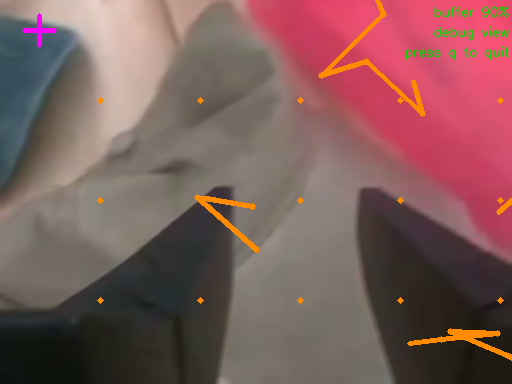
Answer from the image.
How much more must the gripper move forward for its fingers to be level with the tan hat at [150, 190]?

about 11.4 centimeters

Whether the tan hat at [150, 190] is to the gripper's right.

nope

